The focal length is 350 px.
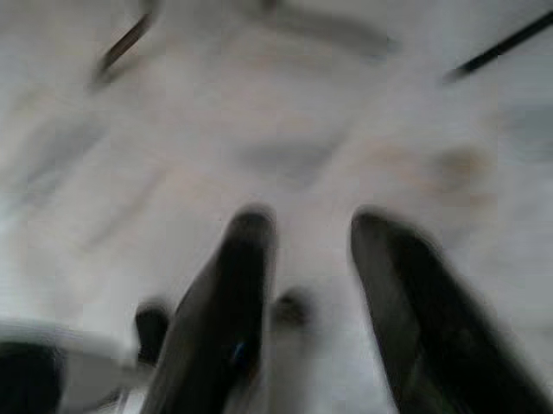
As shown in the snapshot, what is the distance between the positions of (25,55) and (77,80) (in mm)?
179

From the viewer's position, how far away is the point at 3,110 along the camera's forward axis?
85.0 cm

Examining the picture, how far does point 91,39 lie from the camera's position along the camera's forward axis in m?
0.830

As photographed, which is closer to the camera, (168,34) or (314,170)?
(314,170)

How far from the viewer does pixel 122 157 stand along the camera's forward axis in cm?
76.5

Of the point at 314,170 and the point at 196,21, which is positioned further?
the point at 196,21

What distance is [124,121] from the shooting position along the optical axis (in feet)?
2.553

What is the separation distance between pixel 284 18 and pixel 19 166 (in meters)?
0.702

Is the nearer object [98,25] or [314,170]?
[314,170]

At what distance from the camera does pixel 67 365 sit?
0.312 meters

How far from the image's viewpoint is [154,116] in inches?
30.25

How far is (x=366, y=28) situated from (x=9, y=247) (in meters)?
0.933

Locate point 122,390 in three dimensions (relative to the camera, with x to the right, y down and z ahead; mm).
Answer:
(-156, 186, 351)

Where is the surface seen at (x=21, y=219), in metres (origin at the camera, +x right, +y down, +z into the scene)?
(-0.582, 0.030, 0.790)

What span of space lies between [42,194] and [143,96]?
32.0 cm

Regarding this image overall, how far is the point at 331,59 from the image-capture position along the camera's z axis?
2.462ft

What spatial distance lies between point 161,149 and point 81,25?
1.316 ft

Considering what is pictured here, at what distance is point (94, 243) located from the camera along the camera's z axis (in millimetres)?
736

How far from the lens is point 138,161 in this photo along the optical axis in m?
0.757

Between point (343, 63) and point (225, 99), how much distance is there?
0.265 meters

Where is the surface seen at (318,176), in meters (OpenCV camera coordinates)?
(0.080, -0.057, 0.672)
